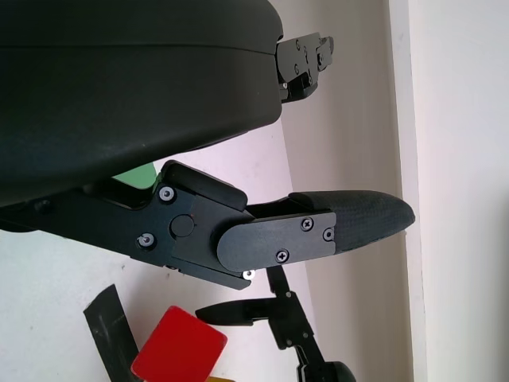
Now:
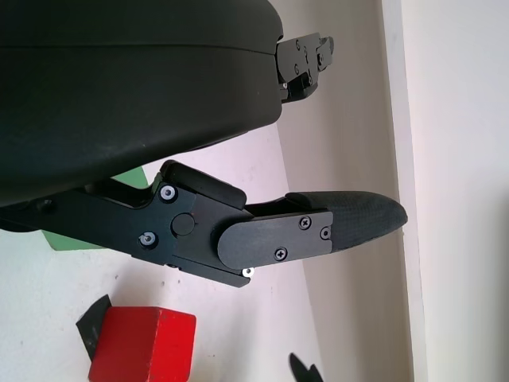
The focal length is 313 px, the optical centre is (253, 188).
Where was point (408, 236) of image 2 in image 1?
[410, 237]
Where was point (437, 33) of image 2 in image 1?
[444, 33]
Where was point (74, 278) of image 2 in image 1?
[82, 267]
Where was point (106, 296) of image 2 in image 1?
[113, 286]
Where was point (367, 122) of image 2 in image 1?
[371, 121]
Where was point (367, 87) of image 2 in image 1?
[373, 86]
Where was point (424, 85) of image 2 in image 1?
[429, 85]
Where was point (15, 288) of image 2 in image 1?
[26, 274]
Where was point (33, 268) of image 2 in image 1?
[43, 255]
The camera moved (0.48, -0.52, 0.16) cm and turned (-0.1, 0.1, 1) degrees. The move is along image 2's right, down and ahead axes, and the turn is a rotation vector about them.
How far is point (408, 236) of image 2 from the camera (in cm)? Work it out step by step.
In image 1: (410, 237)
Lens distortion: small
Corrected for the turn = (410, 237) rotated by (0.1, -0.1, -1) degrees = (410, 234)
Disparity in x = 410 - 408 = 2 px, too small to triangulate
Depth by eye: about 48.3 cm
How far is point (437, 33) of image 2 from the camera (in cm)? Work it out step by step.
In image 1: (444, 33)
Lens distortion: small
Corrected for the turn = (444, 33) rotated by (0.1, -0.1, -1) degrees = (441, 29)
Disparity in x = 441 - 437 = 4 px, too small to triangulate
Depth by eye: about 42.4 cm
